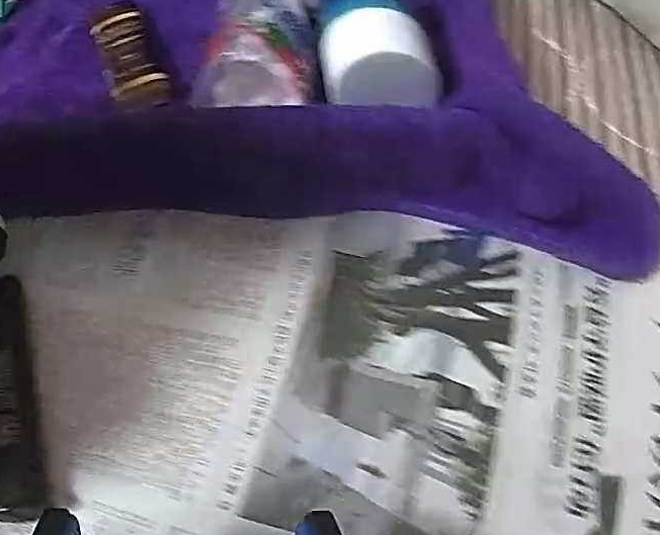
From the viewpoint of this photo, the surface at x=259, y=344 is 0.173 m away.
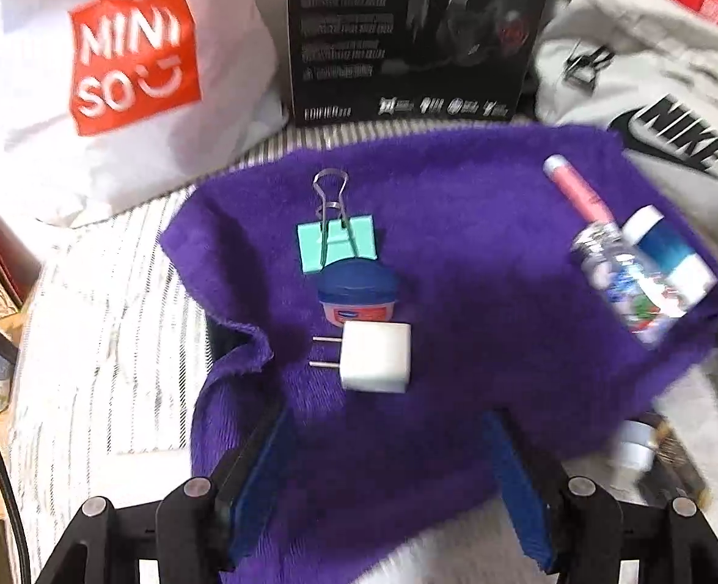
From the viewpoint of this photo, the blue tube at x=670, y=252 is 0.188 m away.
